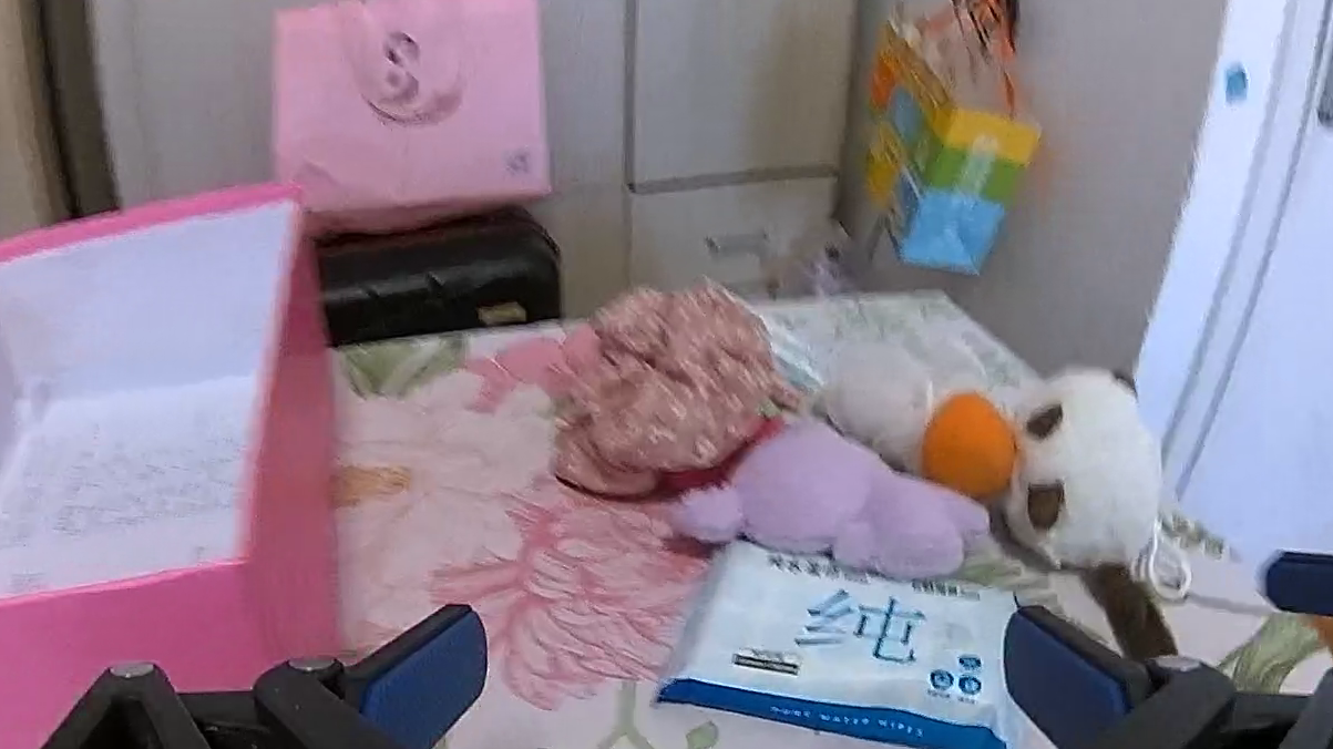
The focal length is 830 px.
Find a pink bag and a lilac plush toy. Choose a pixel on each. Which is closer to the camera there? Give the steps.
Pink bag: pixel (406, 103), depth ~ 82.7 cm
Lilac plush toy: pixel (806, 489), depth ~ 32.2 cm
Depths: 32.2 < 82.7
Answer: lilac plush toy
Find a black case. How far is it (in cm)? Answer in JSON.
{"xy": [492, 268], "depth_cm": 88.1}
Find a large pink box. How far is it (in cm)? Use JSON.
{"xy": [92, 453], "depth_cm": 33.7}
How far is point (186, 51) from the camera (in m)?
0.759
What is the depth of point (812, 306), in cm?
53.8
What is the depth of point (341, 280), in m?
0.827
